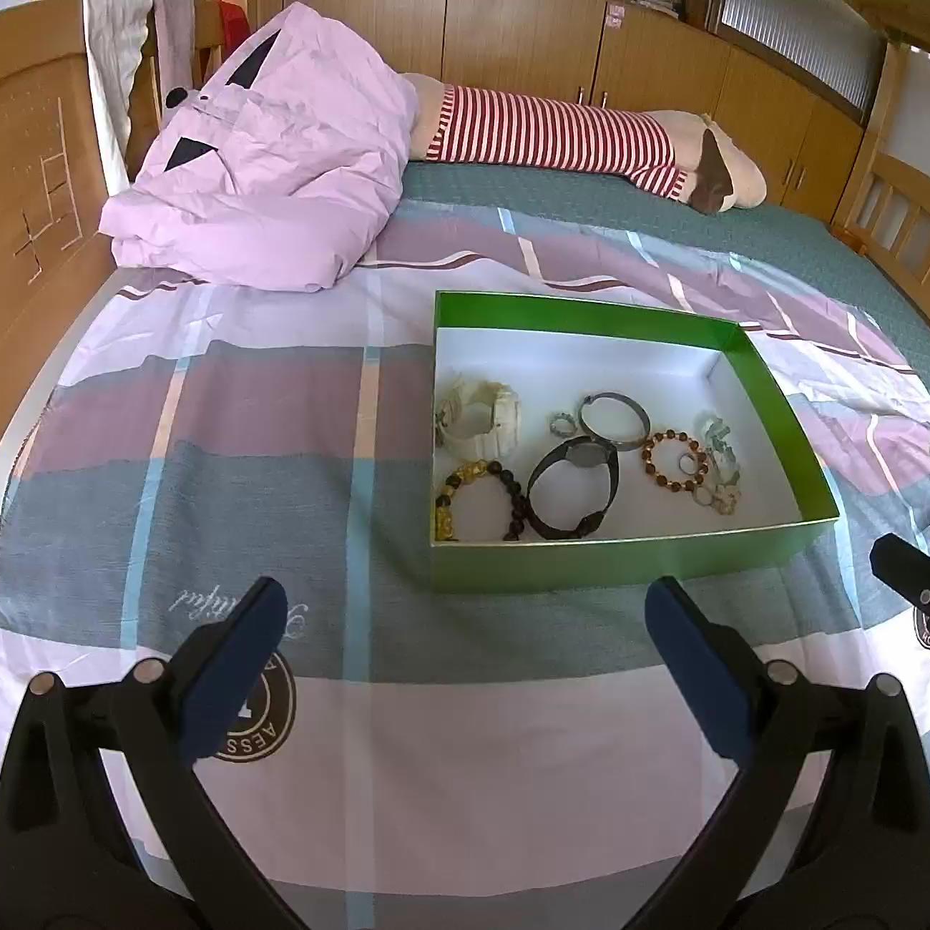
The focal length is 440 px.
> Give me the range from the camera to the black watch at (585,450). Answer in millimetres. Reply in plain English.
The distance from the camera to the black watch at (585,450) is 300 mm.
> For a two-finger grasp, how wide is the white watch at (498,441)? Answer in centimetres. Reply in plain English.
To fit around the white watch at (498,441), the fingers should spread 6.0 cm.
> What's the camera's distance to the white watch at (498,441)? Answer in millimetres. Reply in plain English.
The depth of the white watch at (498,441) is 293 mm.
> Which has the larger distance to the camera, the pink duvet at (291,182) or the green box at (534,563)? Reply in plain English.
Of the pink duvet at (291,182) and the green box at (534,563), the one with the larger depth is the pink duvet.
